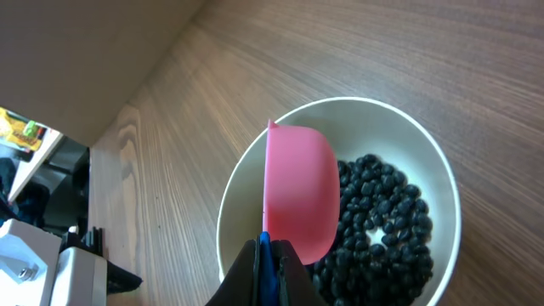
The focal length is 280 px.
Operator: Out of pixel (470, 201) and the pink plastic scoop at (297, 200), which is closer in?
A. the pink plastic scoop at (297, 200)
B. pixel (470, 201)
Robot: A.
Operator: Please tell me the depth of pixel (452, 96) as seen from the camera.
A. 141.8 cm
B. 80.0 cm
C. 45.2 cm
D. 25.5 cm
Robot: D.
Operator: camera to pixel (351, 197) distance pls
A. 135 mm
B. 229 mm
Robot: B.
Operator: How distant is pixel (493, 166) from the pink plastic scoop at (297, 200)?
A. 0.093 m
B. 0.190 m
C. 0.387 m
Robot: B.
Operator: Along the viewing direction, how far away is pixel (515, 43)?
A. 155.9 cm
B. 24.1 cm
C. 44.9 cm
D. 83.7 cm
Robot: B.
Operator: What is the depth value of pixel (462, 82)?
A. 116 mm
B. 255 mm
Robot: B.
